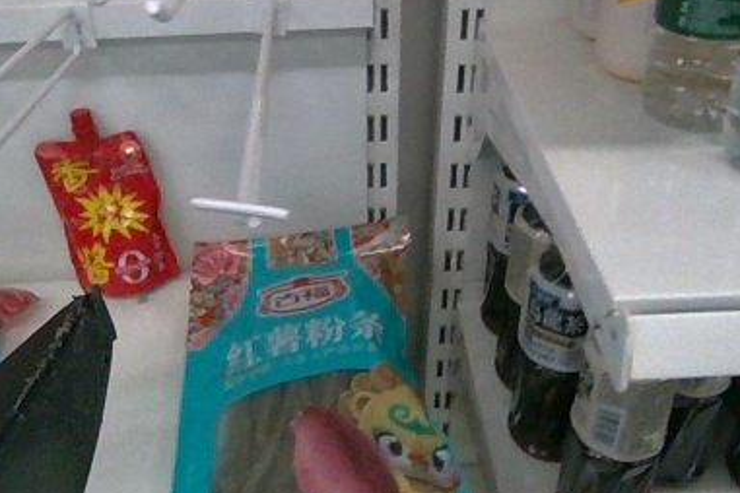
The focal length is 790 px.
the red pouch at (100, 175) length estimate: 17 cm.
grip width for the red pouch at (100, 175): 9 cm.
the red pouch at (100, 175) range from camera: 66 cm.
